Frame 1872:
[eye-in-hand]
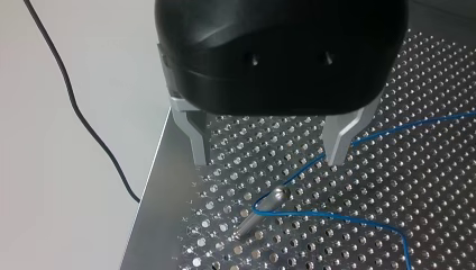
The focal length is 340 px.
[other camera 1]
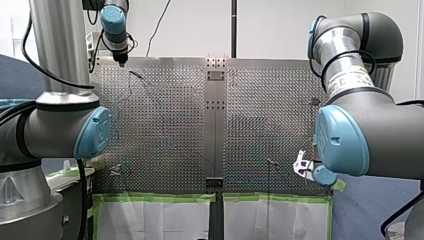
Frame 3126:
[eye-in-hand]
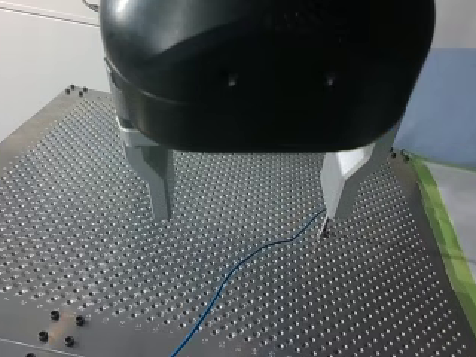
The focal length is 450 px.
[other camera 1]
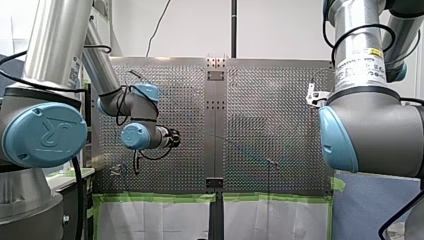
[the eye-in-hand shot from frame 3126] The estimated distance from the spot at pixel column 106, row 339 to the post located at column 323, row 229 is 39.6 cm.
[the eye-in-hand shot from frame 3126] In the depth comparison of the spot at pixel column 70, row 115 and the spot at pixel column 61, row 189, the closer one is the spot at pixel column 61, row 189.
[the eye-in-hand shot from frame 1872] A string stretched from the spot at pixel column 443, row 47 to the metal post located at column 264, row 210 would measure 46.8 cm.
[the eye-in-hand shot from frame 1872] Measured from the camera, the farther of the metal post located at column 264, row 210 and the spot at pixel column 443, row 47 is the spot at pixel column 443, row 47.
